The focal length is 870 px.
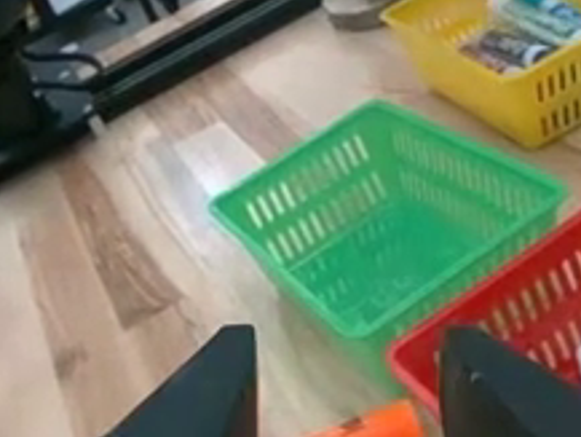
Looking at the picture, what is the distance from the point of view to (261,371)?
42.3 centimetres

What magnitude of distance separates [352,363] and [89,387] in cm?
14.8

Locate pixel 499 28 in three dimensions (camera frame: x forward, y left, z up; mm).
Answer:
(561, -134, 123)

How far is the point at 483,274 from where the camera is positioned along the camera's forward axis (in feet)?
1.139

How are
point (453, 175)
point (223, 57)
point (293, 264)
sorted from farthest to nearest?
point (223, 57), point (293, 264), point (453, 175)

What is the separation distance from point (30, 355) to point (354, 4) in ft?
1.236

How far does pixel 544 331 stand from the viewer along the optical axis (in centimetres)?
34.5

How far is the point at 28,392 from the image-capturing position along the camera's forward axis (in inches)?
18.78

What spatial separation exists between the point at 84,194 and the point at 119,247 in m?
0.099

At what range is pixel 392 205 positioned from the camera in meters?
0.486

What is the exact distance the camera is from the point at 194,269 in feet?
1.688

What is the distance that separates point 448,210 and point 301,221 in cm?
7.9

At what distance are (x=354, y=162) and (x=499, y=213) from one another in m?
0.099

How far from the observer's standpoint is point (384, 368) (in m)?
0.344

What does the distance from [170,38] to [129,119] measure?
0.323 feet

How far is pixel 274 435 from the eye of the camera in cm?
38.7

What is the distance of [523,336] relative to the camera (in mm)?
342

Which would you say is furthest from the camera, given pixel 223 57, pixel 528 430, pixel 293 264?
pixel 223 57

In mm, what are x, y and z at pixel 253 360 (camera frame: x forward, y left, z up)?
(97, 4, -16)

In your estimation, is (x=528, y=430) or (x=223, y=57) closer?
(x=528, y=430)

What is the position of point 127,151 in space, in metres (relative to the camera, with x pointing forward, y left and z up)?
(0.679, 0.129, 0.053)

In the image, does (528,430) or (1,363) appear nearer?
(528,430)
